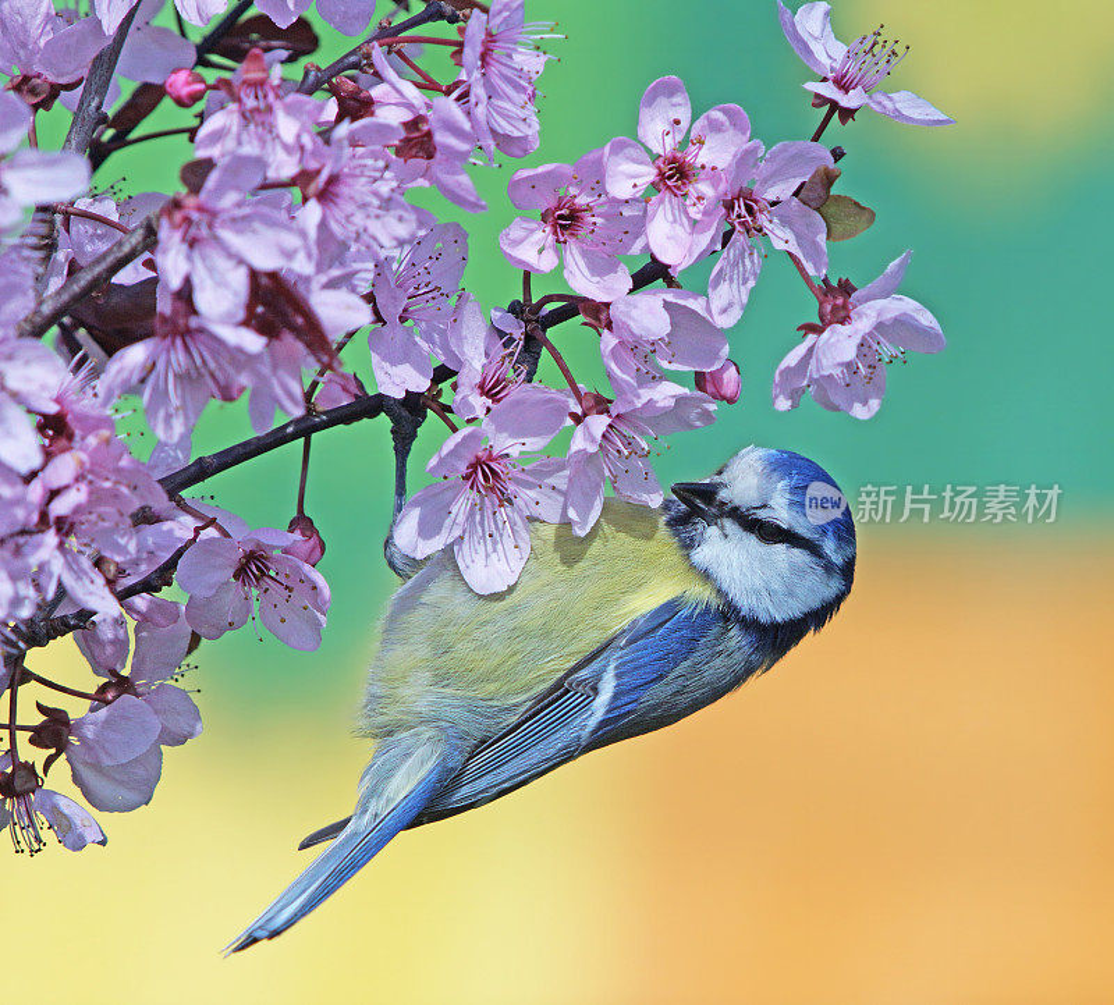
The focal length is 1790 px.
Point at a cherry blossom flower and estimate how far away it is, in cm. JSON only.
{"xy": [489, 492], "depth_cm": 25.4}
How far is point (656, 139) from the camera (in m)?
0.238
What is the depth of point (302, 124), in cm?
20.0
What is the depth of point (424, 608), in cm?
28.8
